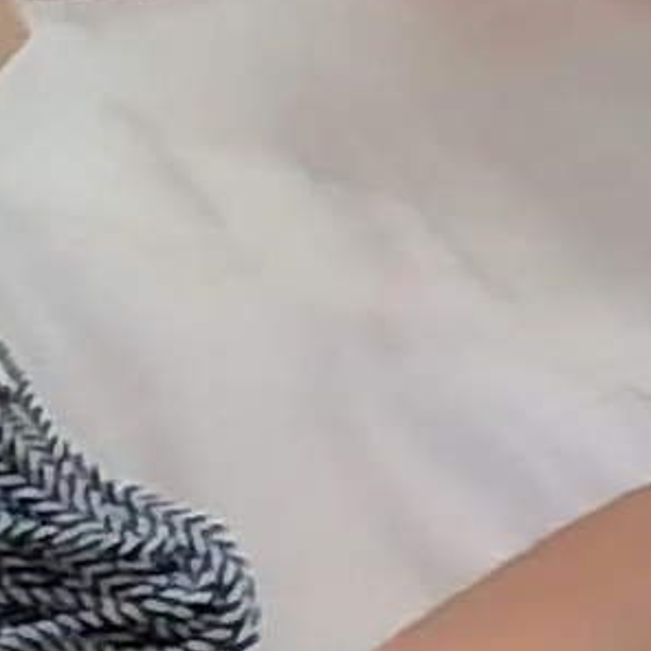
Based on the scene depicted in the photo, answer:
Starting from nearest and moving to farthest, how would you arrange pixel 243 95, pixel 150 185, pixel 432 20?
1. pixel 150 185
2. pixel 243 95
3. pixel 432 20

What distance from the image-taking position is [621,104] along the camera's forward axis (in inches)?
29.66

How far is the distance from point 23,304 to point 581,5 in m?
0.396

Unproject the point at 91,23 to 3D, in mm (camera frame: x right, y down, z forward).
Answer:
(-108, -139, 730)

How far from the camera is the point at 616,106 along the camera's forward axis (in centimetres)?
75.2

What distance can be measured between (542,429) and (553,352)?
0.039 meters

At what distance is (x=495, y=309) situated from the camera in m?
0.616

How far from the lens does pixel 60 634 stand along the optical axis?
1.386ft

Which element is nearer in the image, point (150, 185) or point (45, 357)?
point (45, 357)

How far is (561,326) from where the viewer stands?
61.5 cm

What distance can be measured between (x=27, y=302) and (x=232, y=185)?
0.426ft

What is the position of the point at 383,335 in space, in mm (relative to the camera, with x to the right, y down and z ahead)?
(21, 3, 588)

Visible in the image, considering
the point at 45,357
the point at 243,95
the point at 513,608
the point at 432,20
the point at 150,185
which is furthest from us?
the point at 432,20

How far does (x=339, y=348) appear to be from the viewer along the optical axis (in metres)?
0.580

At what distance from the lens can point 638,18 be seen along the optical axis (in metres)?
0.817

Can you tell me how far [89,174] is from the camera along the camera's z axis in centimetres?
63.2

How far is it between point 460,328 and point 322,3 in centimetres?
24.8

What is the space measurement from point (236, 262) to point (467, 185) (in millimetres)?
130

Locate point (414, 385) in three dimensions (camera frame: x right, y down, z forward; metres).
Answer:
(0.031, 0.021, 0.570)

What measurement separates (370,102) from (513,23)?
123 mm

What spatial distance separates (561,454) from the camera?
0.565 meters

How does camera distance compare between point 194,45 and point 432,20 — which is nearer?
point 194,45

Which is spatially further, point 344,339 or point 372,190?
point 372,190
